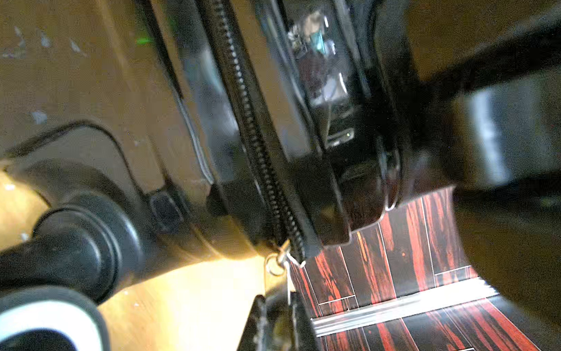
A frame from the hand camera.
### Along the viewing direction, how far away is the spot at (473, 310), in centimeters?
I'd say 64.2 cm.

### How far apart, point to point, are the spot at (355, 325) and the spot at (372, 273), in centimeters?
roughly 15.6 cm

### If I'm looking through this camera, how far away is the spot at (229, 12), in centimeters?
Depth: 6.0 cm.

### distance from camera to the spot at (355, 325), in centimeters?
Looks like 68.8 cm.

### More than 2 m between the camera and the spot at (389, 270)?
no

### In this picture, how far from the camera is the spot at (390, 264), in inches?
Roughly 25.8 in from the viewpoint.

